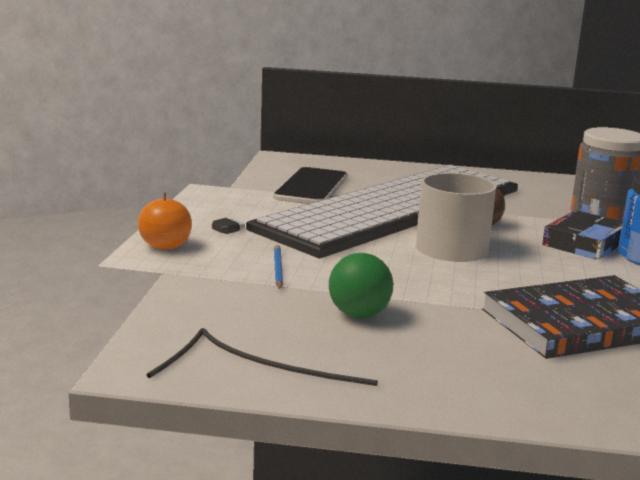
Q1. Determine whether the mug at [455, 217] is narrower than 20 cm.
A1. yes

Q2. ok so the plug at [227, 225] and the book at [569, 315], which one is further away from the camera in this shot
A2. the plug

